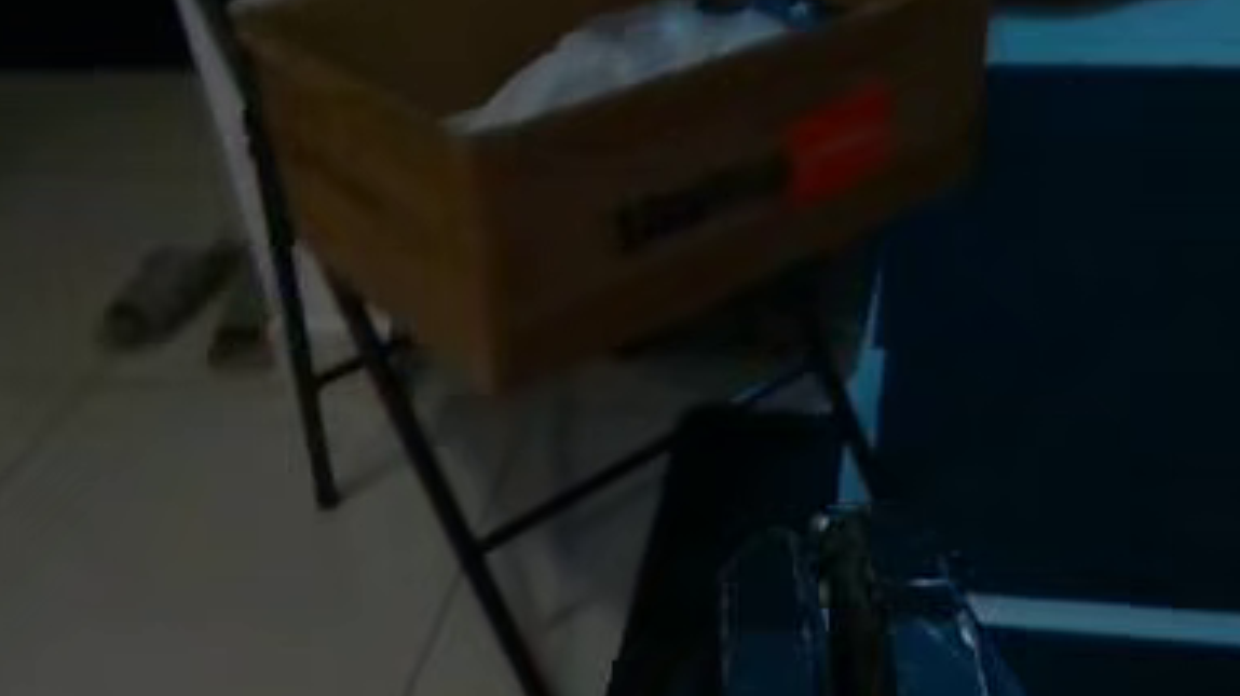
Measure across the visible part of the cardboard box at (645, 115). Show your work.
Actual span: about 49.9 cm
Edges: (296, 216), (987, 18)
Apparent span = sqrt((987 - 296)^2 + (216 - 18)^2) = 719 px
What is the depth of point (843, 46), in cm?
86.2
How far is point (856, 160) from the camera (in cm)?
91.9
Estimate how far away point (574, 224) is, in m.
0.788
